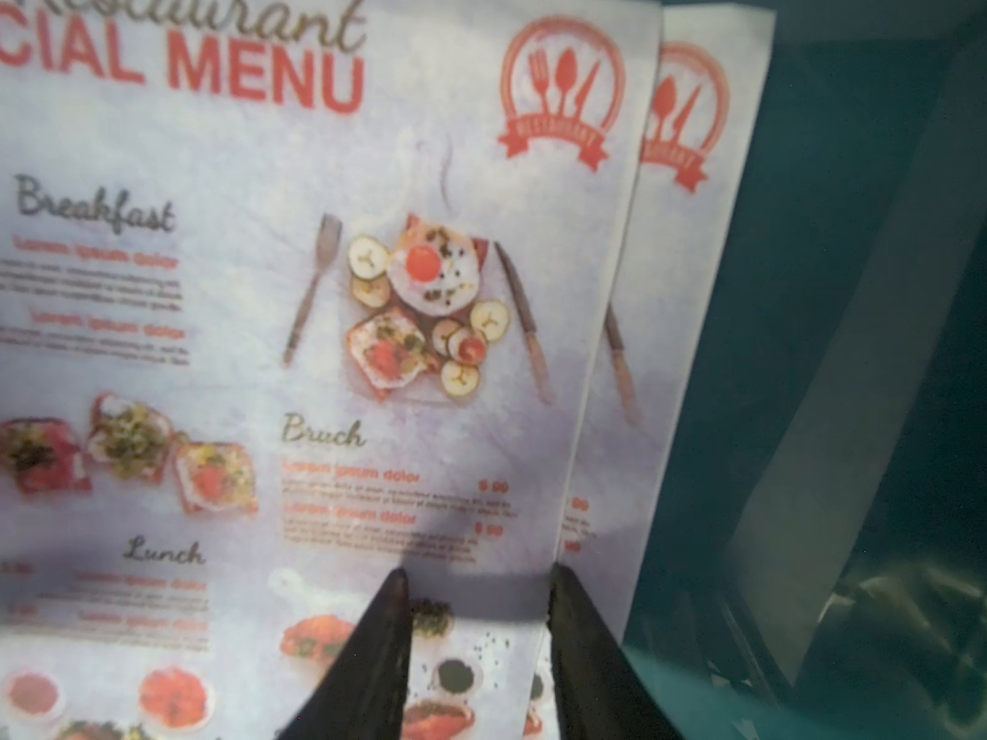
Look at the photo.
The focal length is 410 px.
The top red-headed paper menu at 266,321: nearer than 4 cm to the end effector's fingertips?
No
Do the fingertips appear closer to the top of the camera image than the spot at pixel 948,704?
Yes
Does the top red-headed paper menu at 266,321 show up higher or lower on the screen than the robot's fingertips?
Higher
